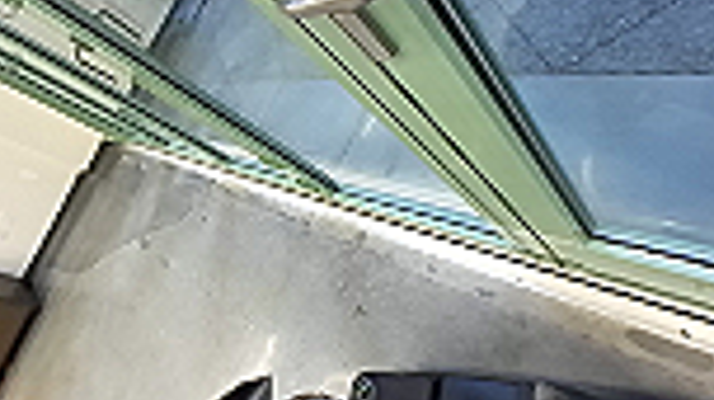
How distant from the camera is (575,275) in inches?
43.16

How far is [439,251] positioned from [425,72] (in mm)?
929

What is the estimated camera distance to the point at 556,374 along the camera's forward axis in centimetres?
104.3

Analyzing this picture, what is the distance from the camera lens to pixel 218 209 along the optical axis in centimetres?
220.8

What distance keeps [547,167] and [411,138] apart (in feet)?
0.727

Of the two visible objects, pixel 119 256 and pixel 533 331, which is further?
pixel 119 256

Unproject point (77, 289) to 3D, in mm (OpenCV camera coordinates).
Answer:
(-1916, 614, 2873)

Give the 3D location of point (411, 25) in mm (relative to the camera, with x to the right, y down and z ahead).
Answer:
(54, -175, 427)

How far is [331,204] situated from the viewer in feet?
5.641

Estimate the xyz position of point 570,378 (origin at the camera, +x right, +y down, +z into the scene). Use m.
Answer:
(0.505, 0.423, 1.021)

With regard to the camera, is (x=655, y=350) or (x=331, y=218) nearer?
(x=655, y=350)

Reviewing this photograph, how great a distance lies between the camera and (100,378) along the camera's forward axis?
2.285 m

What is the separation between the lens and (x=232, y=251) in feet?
6.569

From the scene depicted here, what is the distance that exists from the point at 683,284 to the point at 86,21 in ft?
4.592

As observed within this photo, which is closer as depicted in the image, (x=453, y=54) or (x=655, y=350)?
(x=453, y=54)

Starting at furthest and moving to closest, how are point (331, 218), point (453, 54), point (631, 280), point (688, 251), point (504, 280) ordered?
point (331, 218)
point (504, 280)
point (631, 280)
point (688, 251)
point (453, 54)

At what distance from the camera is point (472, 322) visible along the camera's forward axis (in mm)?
1212

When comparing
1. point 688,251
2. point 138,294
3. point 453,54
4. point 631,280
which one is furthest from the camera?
point 138,294

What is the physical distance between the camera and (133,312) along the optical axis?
233.3 centimetres

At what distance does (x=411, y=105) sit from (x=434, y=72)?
0.104 meters

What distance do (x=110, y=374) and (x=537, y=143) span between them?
2.474 m

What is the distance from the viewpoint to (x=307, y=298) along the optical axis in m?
1.615

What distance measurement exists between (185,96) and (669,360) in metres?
1.319
